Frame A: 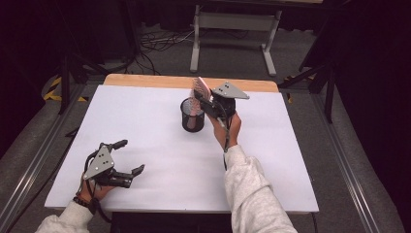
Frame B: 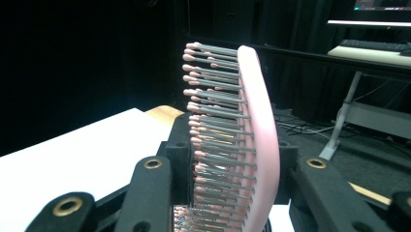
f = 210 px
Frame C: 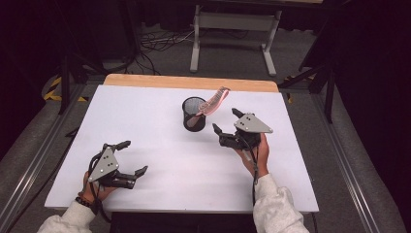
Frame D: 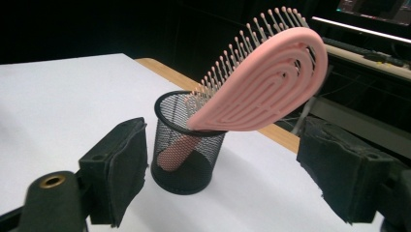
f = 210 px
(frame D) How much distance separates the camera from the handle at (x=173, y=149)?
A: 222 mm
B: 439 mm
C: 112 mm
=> A: 222 mm
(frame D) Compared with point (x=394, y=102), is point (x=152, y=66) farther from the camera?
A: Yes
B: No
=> B: No
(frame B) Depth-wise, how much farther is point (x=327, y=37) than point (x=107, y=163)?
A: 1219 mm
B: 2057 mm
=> A: 1219 mm
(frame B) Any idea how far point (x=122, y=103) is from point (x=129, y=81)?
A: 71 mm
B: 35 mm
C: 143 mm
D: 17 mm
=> C: 143 mm
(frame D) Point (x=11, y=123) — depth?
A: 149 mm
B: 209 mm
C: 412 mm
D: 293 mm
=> D: 293 mm
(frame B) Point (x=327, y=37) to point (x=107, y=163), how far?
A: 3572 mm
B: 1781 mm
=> B: 1781 mm
